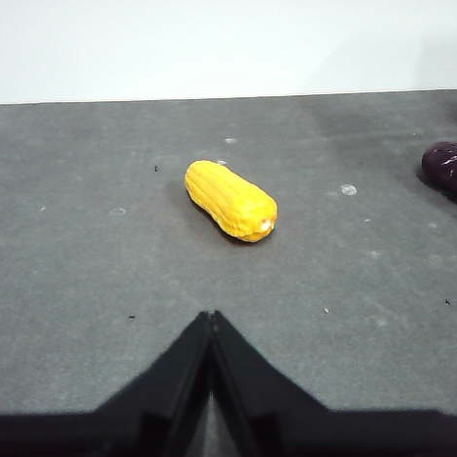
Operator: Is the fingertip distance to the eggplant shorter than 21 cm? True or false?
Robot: False.
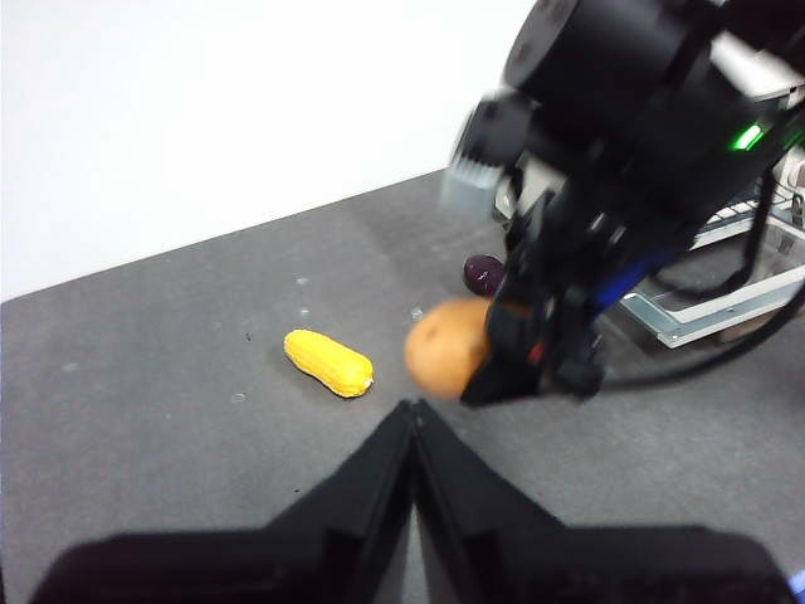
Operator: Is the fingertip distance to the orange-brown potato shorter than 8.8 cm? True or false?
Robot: False.
